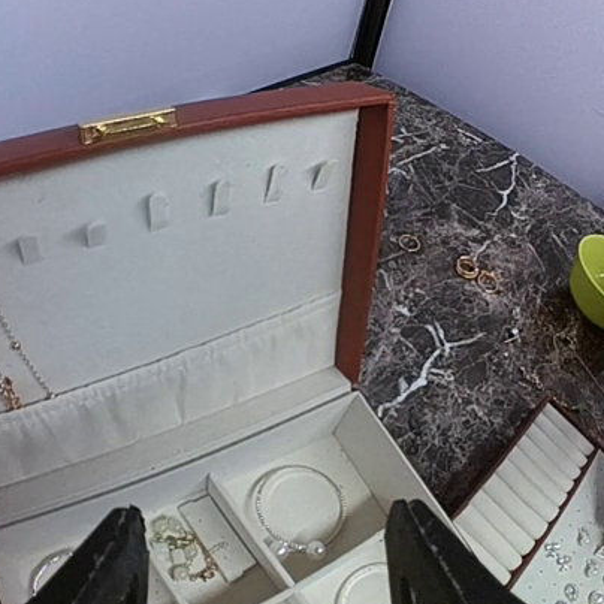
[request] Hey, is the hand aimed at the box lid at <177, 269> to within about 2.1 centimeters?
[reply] no
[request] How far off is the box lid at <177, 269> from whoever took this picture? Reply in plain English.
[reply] About 21.5 centimeters.
